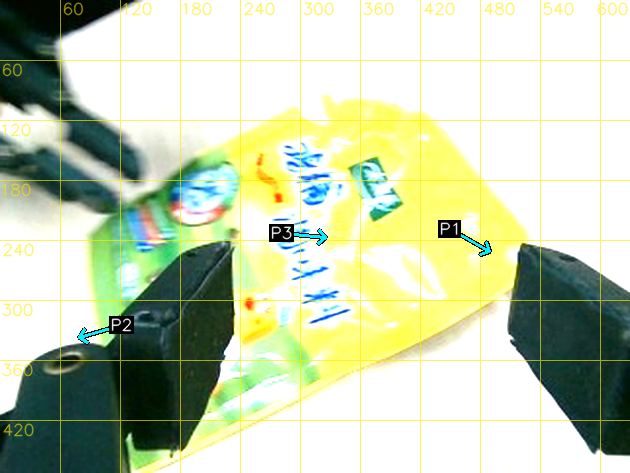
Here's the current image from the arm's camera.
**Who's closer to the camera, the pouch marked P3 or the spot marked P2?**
pouch marked P3

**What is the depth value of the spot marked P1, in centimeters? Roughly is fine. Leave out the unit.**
18

